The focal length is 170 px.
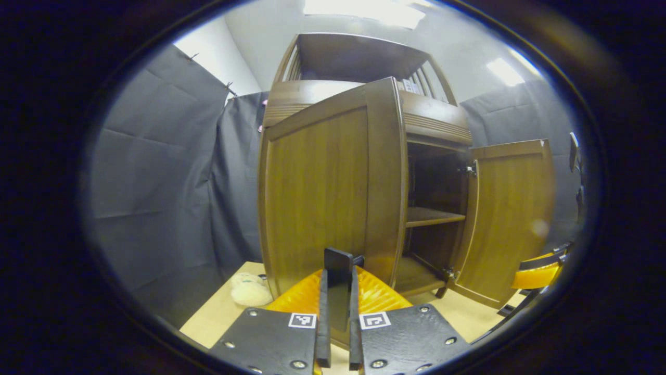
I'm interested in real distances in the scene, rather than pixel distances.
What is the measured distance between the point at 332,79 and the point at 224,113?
0.992m

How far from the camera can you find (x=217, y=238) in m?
1.012

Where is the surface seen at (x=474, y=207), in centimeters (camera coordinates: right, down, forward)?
(42.8, 5.8, 36.4)

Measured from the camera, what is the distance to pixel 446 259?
1.572ft

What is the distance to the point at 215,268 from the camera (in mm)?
896

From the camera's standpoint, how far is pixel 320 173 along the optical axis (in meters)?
0.199

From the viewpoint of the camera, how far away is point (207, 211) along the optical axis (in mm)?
959

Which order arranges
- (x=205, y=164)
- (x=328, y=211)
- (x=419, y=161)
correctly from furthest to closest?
1. (x=205, y=164)
2. (x=419, y=161)
3. (x=328, y=211)

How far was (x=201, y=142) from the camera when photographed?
36.57 inches

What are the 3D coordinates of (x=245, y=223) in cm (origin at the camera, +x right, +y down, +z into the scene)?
(-68.3, 29.5, 116.0)

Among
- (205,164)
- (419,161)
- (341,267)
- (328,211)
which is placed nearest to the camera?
(341,267)

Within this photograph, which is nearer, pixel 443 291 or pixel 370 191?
pixel 370 191

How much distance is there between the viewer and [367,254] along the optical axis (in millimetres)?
157

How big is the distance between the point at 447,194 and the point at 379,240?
0.544 m

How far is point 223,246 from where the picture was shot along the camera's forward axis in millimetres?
1061

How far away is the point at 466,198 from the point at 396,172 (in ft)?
1.532

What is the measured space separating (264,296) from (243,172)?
1.033m

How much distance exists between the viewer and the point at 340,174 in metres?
0.180

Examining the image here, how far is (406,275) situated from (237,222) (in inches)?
47.55

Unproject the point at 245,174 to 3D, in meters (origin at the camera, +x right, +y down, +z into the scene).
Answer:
(-0.680, -0.136, 1.175)

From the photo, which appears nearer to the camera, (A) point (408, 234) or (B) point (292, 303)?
(B) point (292, 303)

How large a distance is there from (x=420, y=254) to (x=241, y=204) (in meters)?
1.254

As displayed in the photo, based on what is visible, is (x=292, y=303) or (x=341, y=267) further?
(x=341, y=267)
